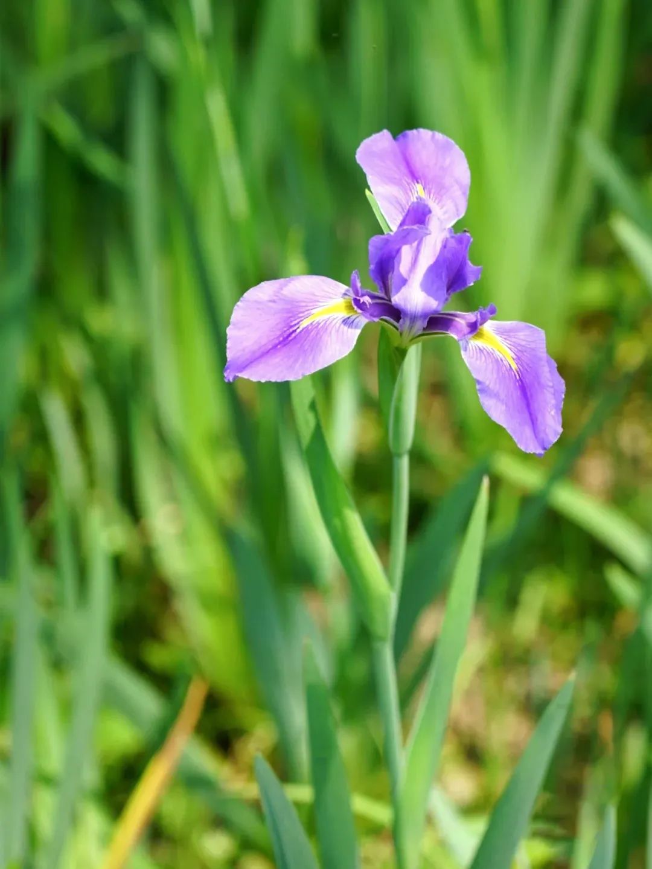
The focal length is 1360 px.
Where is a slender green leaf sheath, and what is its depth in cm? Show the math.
Position in the image: (343, 518)
Opposite edges: (293, 382), (387, 638)
Size in pixels = sqrt((387 - 293)^2 + (638 - 382)^2) = 273 px
True size: about 8.7 cm
Depth = focal length * true size / size in pixels = 1360 * 8.7 / 273 = 43.3 cm
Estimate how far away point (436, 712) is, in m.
0.460
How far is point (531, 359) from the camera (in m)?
0.406
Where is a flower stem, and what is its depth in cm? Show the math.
Position in the image: (394, 578)
Opposite edges: (398, 863), (412, 352)
Size in pixels = sqrt((412 - 398)^2 + (863 - 352)^2) = 511 px
True size: about 16.6 cm
Depth = focal length * true size / size in pixels = 1360 * 16.6 / 511 = 44.2 cm
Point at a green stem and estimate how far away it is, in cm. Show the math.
Position in the image: (398, 520)
Opposite edges: (396, 604), (404, 453)
Size in pixels = sqrt((404 - 396)^2 + (604 - 453)^2) = 151 px
True size: about 4.9 cm
Depth = focal length * true size / size in pixels = 1360 * 4.9 / 151 = 44.1 cm
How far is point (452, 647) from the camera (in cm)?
45.7
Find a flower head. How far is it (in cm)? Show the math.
Position in the image: (404, 296)
Opposite edges: (261, 283), (562, 382)
Size in pixels = sqrt((562 - 261)^2 + (382 - 283)^2) = 317 px
True size: about 9.7 cm
Depth = focal length * true size / size in pixels = 1360 * 9.7 / 317 = 41.6 cm
